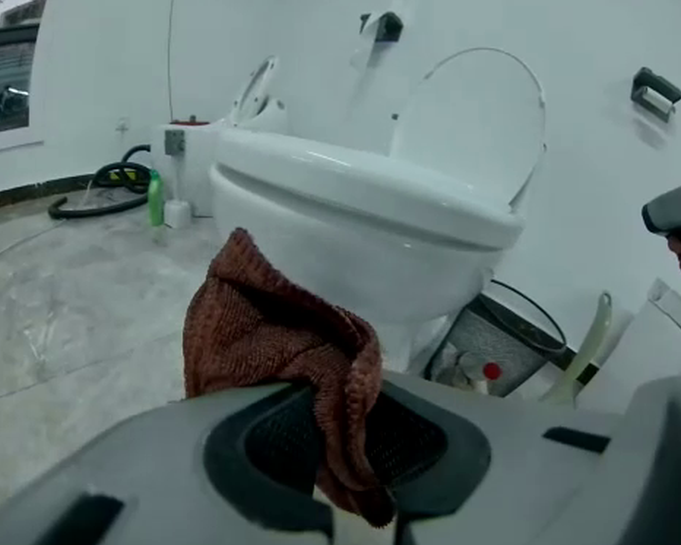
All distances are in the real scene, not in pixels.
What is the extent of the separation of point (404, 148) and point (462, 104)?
18.8cm

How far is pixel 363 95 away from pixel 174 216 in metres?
1.035

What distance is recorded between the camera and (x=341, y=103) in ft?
3.177

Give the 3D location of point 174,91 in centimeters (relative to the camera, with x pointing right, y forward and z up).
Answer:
(-107.8, 95.6, 116.5)

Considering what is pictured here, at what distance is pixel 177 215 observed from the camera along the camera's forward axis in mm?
782

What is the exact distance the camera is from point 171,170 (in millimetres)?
717

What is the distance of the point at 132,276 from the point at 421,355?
0.884 m

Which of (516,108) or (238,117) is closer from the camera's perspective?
(516,108)

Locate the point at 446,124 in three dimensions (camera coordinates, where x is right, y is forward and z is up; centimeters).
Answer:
(26.2, 44.7, 36.1)

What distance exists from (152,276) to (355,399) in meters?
0.749

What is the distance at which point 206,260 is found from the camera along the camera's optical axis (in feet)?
2.256

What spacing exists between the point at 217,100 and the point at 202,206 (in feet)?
3.187

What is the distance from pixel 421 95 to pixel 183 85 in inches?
60.57

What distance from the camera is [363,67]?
0.755 m

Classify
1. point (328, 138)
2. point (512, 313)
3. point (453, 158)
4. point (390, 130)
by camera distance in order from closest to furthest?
point (453, 158), point (512, 313), point (390, 130), point (328, 138)

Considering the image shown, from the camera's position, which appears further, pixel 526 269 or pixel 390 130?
pixel 390 130

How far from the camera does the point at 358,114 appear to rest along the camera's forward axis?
93.5 centimetres

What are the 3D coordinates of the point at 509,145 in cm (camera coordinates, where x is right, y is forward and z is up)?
(37.7, 37.5, 27.8)

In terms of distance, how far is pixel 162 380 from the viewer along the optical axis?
342 mm

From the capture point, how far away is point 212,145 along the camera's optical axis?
75.6 cm

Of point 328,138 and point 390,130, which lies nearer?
point 390,130

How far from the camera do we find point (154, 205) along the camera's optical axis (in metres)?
0.728

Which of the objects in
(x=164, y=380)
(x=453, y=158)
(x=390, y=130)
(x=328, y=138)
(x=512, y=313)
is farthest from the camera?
(x=328, y=138)
